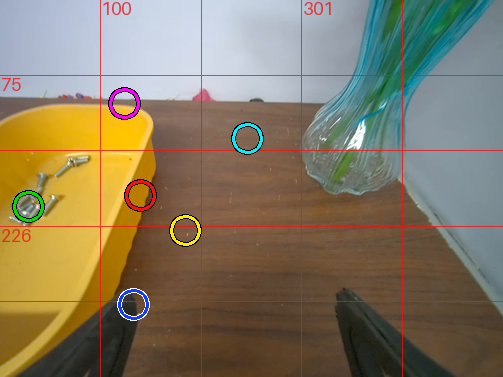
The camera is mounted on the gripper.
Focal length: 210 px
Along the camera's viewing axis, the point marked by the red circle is 0.21 m out.
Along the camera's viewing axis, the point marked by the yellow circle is 0.22 m out.
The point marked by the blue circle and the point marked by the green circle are 0.23 m apart.
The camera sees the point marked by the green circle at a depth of 0.21 m.
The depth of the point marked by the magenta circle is 0.38 m.
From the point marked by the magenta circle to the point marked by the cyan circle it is 0.25 m.
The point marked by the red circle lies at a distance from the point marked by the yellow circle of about 0.06 m.
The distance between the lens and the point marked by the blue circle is 0.09 m.
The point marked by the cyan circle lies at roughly 0.34 m from the camera.
